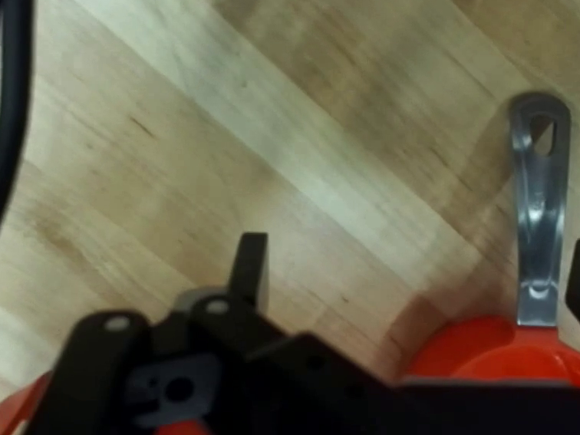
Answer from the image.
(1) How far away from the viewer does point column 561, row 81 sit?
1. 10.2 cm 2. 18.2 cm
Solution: 2.
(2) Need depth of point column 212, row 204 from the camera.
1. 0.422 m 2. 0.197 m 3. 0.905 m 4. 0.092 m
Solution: 2.
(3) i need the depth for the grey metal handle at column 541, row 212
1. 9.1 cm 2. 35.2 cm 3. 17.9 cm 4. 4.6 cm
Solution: 3.
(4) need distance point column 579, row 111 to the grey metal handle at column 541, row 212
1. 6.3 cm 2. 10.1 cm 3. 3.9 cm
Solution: 3.
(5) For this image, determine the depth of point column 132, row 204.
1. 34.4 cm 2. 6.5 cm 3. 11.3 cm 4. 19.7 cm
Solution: 4.
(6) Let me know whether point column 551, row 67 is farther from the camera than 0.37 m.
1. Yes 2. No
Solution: 2.
